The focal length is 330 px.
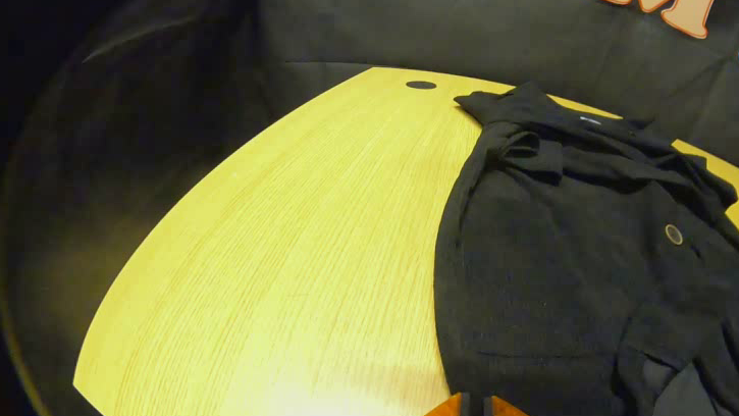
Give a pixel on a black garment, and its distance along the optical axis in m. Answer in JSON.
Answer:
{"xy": [583, 280], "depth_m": 0.161}

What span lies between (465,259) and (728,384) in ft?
0.68

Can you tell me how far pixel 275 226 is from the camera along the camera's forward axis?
22.4 centimetres

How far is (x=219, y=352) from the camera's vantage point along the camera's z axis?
0.479ft

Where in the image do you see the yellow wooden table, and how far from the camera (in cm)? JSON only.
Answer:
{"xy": [257, 280], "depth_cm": 18.5}

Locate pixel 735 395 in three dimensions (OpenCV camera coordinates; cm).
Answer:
(21.0, 12.2, 6.1)

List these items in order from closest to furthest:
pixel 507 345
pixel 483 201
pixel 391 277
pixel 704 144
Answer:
pixel 507 345
pixel 391 277
pixel 483 201
pixel 704 144

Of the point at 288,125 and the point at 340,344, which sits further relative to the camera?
the point at 288,125

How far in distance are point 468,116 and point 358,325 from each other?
1.120ft

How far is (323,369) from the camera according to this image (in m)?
0.14

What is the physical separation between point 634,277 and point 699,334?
69 mm

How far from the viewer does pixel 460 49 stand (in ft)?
2.05

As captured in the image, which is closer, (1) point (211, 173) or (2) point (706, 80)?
(1) point (211, 173)

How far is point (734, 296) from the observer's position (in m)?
0.12

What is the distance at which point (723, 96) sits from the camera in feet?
1.23

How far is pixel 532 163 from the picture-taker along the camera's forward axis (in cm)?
25.4

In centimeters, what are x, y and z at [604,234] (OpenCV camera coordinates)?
(17.2, 1.6, 19.2)

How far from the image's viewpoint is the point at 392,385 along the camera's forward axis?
0.13m

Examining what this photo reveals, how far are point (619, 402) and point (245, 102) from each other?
998 mm
